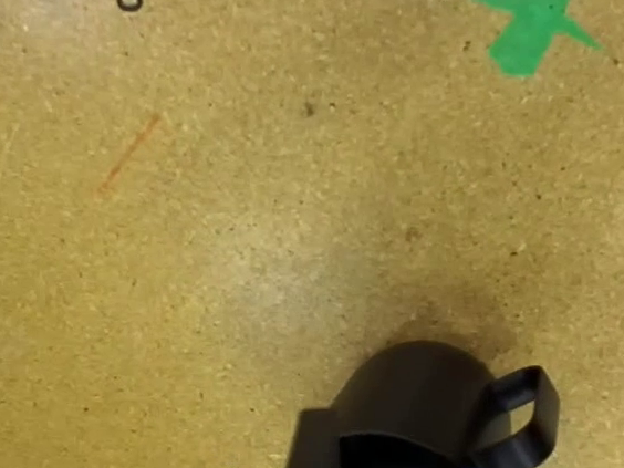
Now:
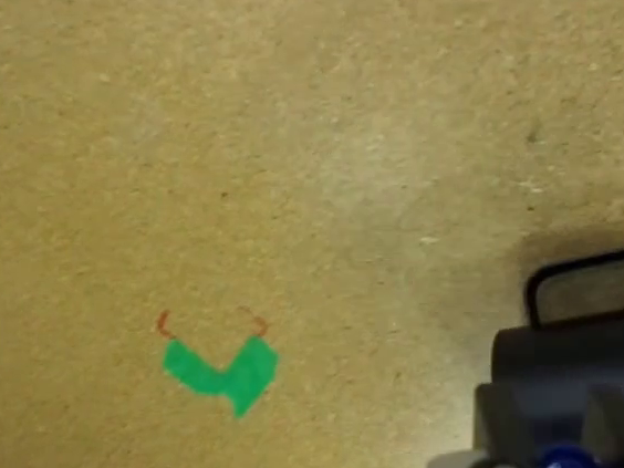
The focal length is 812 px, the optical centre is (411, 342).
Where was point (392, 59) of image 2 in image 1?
[235, 302]
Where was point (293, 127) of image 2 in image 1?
[148, 354]
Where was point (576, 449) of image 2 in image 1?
on the gripper
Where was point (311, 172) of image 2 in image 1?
[166, 393]
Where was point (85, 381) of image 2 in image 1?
out of view
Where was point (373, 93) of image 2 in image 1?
[219, 329]
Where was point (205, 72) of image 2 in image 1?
[66, 304]
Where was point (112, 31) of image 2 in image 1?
out of view
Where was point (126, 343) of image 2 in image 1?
out of view
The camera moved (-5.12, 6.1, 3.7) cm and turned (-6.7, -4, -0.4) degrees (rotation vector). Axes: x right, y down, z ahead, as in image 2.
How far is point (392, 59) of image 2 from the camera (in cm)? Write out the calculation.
Match in image 1: (235, 302)
Lens distortion: small
Without the rotation = (235, 302) rotated by (6.7, 4, 0.4) degrees = (292, 206)
Shift in y = 206 - 59 = 147 px
Pixels from centre = 206 - 342 = -136 px
Depth = (focal length * move down - pixels from centre * move ahead) / shift = (812 * 6.1 - (-136) * 3.7) / 147 = (4953.2 - (-503.2)) / 147 = 5456.4 / 147 = 37.1 cm
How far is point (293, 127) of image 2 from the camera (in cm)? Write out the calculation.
Match in image 1: (148, 354)
Lens distortion: small
Without the rotation = (148, 354) rotated by (6.7, 4, 0.4) degrees = (208, 258)
Shift in y = 258 - 127 = 131 px
Pixels from centre = 258 - 342 = -84 px
Depth = (focal length * move down - pixels from centre * move ahead) / shift = (812 * 6.1 - (-84) * 3.7) / 131 = (4953.2 - (-310.8)) / 131 = 5264 / 131 = 40.2 cm
